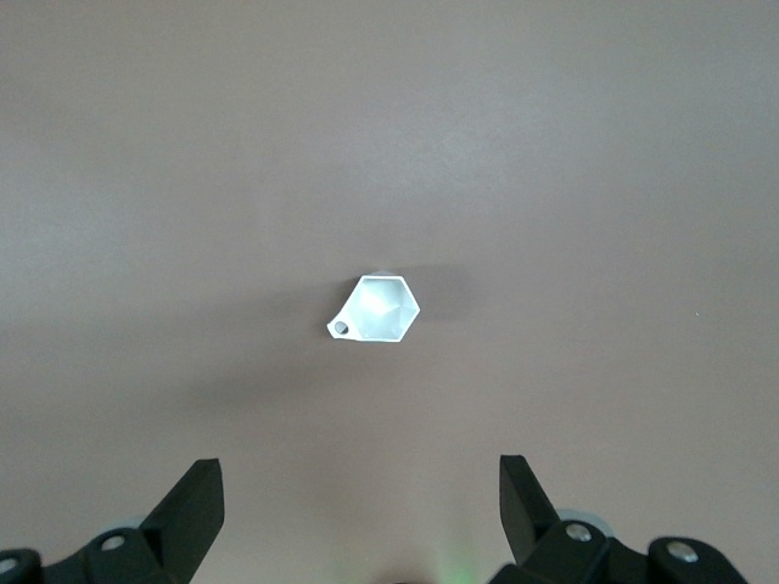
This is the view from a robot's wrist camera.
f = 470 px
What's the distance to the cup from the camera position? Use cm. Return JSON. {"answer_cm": 58.4}
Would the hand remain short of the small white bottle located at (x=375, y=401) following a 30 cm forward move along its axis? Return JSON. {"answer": null}
